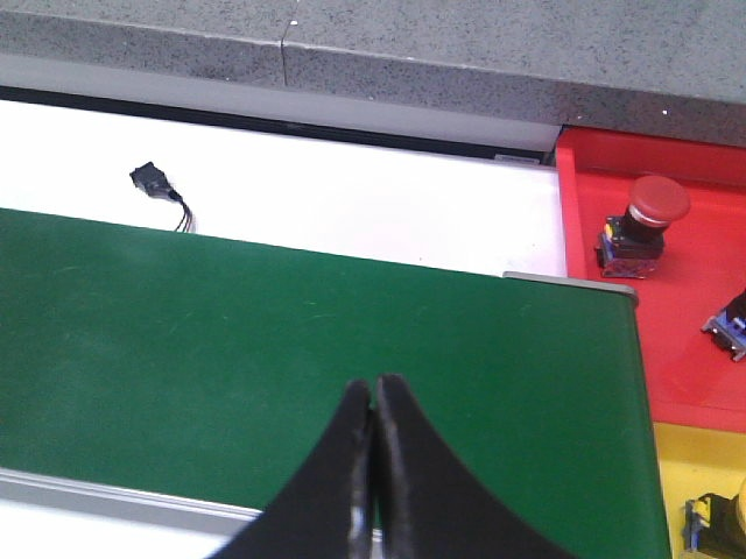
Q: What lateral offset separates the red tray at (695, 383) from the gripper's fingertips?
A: Right by 0.204 metres.
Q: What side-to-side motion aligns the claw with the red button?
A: Right by 0.180 metres.
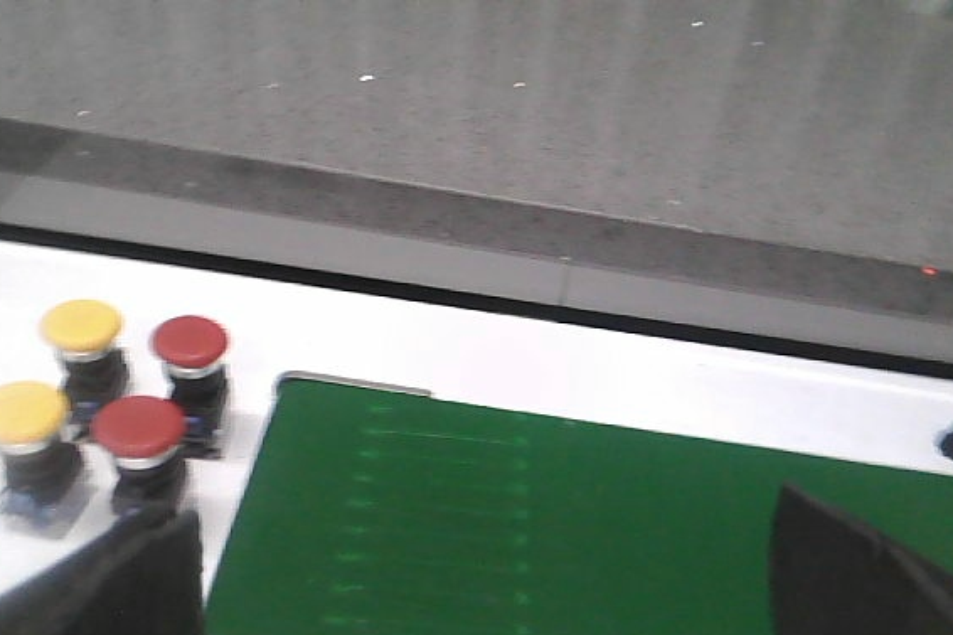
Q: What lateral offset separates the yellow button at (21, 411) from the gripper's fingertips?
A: Left by 0.206 metres.
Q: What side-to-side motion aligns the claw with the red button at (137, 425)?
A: Left by 0.156 metres.
